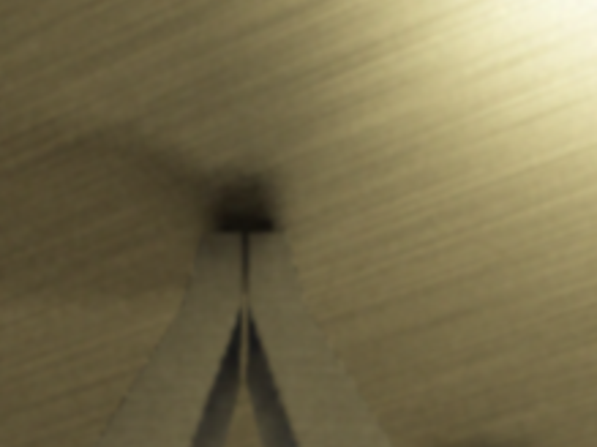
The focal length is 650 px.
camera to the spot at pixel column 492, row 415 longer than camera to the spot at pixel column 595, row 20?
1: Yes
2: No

1

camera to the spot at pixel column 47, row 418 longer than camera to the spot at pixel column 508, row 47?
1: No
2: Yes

2

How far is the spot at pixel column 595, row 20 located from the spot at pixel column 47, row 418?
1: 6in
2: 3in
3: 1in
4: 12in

1

